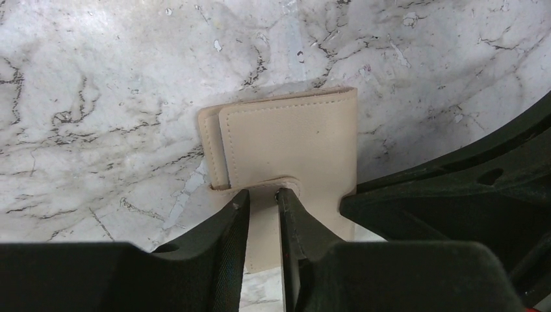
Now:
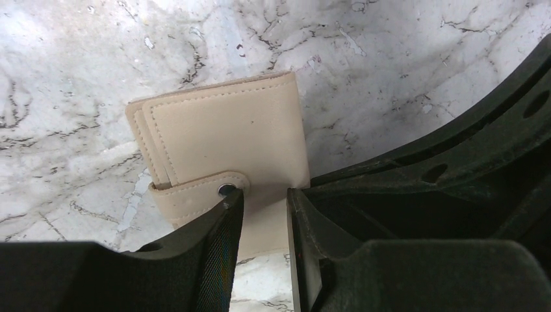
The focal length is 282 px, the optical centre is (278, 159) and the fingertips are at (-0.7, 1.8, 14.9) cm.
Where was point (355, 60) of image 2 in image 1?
[400, 70]
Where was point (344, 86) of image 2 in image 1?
[389, 94]
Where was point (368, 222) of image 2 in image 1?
[416, 225]
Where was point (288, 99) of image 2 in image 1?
[351, 113]
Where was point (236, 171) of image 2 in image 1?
[294, 177]
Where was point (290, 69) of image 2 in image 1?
[343, 77]
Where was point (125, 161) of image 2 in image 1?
[179, 159]
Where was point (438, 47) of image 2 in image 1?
[474, 61]
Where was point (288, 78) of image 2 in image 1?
[353, 93]
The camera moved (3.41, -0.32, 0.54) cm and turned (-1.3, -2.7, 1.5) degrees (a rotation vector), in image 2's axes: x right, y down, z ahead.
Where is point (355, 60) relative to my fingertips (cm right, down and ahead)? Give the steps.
In image 1: (400, 70)
Lens distortion: small
Without the rotation = (400, 70) rotated by (1.3, 2.7, -1.5) degrees = (415, 57)
Shift in x = 415 - 355 = 60 px
Pixels from centre = 415 - 278 = 137 px
Depth = (focal length * move right - pixels from centre * move ahead) / shift = (282 * 3.41 - 137 * 0.54) / 60 = (961.62 - 73.98) / 60 = 887.64 / 60 = 14.8 cm
Right of the camera = (x - centre x) * depth / focal length = (355 - 278) * 14.8 / 282 = 4.0 cm
Down from the camera = (y - centre y) * depth / focal length = (60 - 159) * 14.8 / 282 = -5.2 cm
Offset = (right, down, depth) - fingertips = (4.0, -5.2, 14.8) - (-0.7, 1.8, 14.9) = (4.7, -7.0, -0.1) cm
Is that point where the fingertips would close? no
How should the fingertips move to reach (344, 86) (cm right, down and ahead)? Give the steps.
In image 1: (389, 94)
Lens distortion: small
Without the rotation = (389, 94) rotated by (1.3, 2.7, -1.5) degrees = (403, 83)
Shift in x = 403 - 344 = 59 px
Pixels from centre = 403 - 278 = 125 px
Depth = (focal length * move right - pixels from centre * move ahead) / shift = (282 * 3.41 - 125 * 0.54) / 59 = (961.62 - 67.5) / 59 = 894.12 / 59 = 15.2 cm
Right of the camera = (x - centre x) * depth / focal length = (344 - 278) * 15.2 / 282 = 3.6 cm
Down from the camera = (y - centre y) * depth / focal length = (86 - 159) * 15.2 / 282 = -3.9 cm
Offset = (right, down, depth) - fingertips = (3.6, -3.9, 15.2) - (-0.7, 1.8, 14.9) = (4.3, -5.7, 0.3) cm
Is that point where the fingertips would close? no
